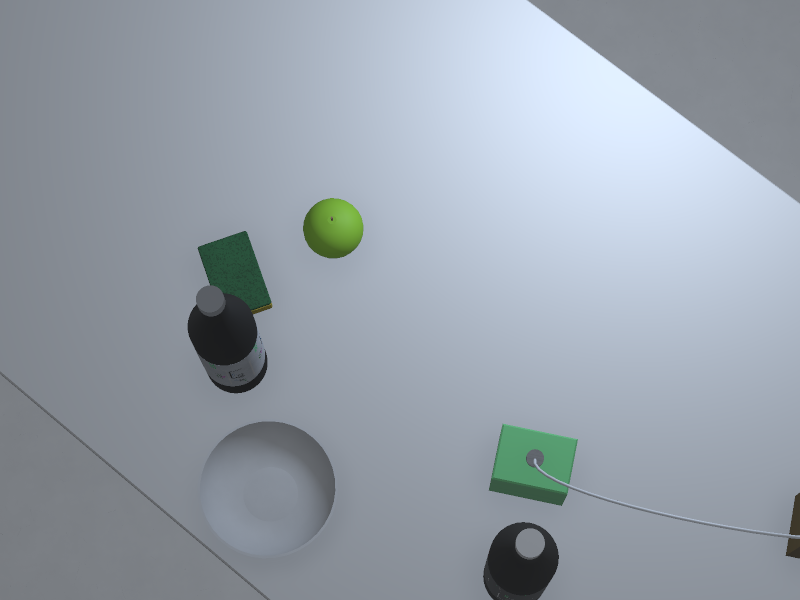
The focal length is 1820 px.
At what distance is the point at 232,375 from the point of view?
2.129 m

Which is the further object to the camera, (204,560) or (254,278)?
(204,560)

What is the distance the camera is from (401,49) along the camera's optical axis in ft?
7.675

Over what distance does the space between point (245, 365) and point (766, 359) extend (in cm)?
63.9

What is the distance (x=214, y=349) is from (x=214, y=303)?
104 mm

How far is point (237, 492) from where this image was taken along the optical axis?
2186 mm

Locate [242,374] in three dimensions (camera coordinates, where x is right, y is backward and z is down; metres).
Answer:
(-0.185, -2.138, 0.088)

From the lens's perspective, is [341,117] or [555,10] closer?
[341,117]

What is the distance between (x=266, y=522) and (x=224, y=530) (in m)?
0.054

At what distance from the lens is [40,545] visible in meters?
2.947

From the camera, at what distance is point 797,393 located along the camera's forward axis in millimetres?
2217

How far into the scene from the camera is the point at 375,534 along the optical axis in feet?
7.140

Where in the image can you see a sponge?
(236, 270)

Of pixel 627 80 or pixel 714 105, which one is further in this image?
pixel 714 105

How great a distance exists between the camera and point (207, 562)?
293.8 cm

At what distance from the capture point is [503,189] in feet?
7.508

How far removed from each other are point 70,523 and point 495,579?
1.156m

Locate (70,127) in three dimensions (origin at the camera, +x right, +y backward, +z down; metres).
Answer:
(-0.419, -2.315, -0.220)
